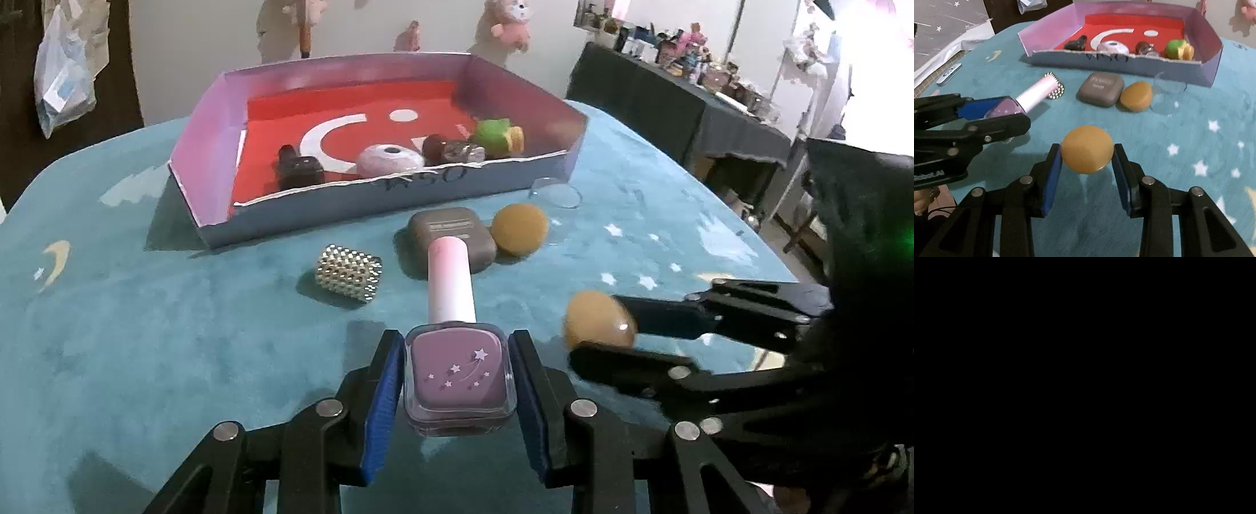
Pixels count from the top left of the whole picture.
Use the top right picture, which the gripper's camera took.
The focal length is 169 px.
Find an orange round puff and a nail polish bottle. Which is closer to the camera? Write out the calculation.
Orange round puff: at (1087, 153), depth ~ 11.2 cm
Nail polish bottle: at (1020, 106), depth ~ 13.9 cm
Comparison: 11.2 < 13.9
Closer: orange round puff
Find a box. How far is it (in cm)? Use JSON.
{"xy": [1204, 73], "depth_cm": 17.8}
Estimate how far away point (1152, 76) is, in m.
0.222
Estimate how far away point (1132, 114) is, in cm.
18.4
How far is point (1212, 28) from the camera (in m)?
0.182
